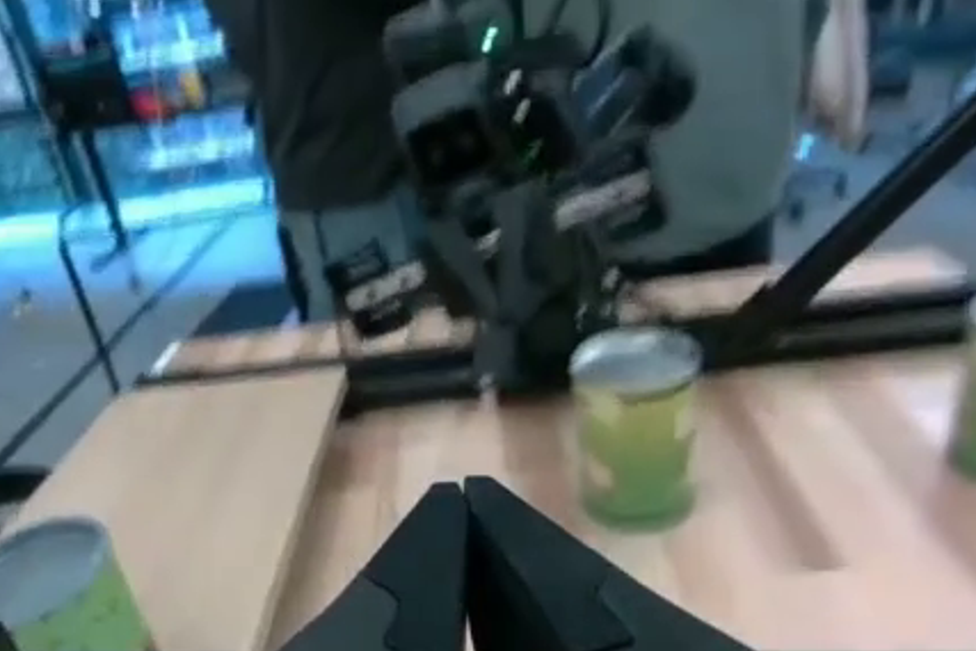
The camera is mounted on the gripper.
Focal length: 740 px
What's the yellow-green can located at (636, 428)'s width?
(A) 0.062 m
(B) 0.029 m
(A)
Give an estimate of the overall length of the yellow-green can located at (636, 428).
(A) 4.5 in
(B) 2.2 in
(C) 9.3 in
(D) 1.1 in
(A)
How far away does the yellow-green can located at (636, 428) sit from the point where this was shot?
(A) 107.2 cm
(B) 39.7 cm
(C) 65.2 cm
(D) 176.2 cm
(B)
